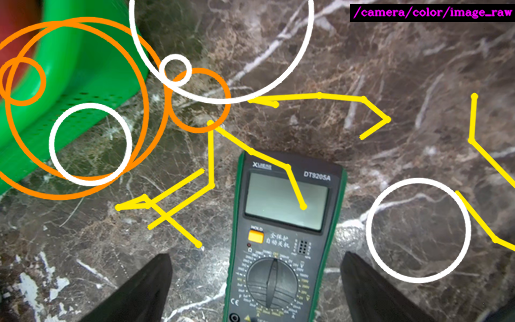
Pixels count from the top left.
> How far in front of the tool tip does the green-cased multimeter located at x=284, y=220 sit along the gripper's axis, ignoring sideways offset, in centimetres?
~5.0 cm
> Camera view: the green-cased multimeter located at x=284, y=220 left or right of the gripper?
right
